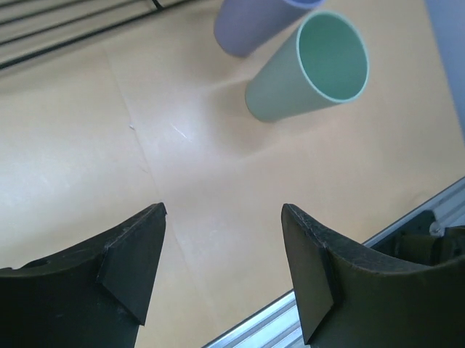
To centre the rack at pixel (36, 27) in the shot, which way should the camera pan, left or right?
left
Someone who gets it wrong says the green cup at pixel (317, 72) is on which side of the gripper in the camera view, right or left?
left
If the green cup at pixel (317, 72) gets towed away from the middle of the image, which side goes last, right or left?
left
